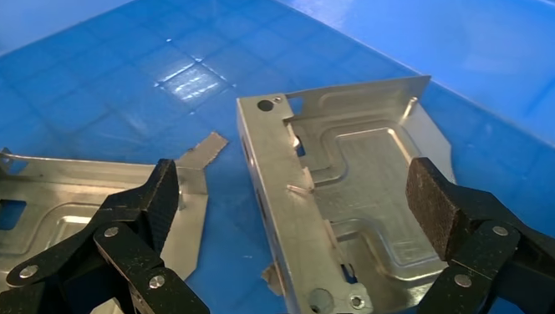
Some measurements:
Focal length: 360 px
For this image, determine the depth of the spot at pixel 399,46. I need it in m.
0.308 metres.
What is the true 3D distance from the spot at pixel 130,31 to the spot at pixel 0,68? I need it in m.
0.105 metres.
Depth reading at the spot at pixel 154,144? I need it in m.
0.245 metres.
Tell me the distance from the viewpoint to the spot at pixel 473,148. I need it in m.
0.267 metres.
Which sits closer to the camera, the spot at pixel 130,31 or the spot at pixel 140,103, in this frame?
The spot at pixel 140,103.
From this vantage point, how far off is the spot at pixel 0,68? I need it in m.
0.278 metres.
